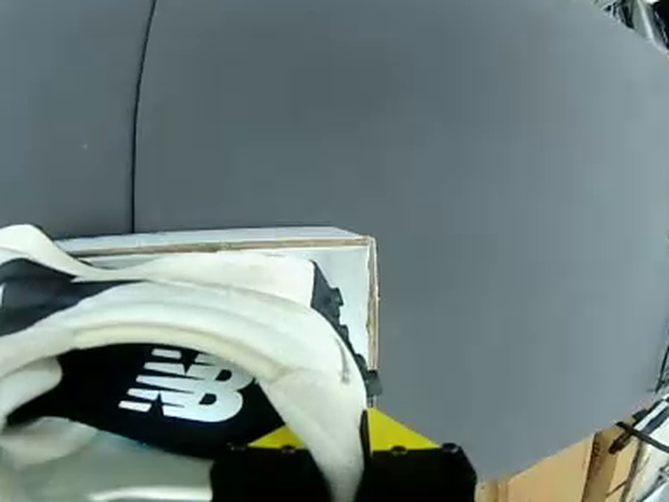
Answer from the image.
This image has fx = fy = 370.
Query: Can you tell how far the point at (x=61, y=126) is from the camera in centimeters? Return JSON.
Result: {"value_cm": 24.6}
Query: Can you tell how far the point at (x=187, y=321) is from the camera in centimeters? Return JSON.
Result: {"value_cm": 9.3}
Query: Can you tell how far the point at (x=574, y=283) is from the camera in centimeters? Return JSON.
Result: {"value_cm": 38.4}
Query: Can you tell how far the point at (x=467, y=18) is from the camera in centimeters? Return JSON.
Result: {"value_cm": 31.6}
